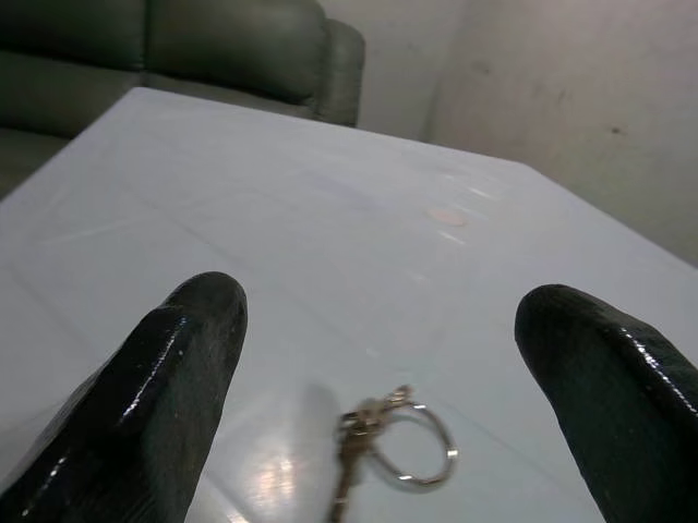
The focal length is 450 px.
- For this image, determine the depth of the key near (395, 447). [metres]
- Approximately 0.193 m
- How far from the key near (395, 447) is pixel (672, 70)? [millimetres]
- Approximately 1047 mm
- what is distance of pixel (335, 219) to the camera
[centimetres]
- Approximately 41.9 cm
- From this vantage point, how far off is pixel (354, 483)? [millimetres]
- Approximately 172 mm
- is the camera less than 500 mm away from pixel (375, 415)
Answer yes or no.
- Yes
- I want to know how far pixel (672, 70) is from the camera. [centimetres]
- Approximately 89.8 cm
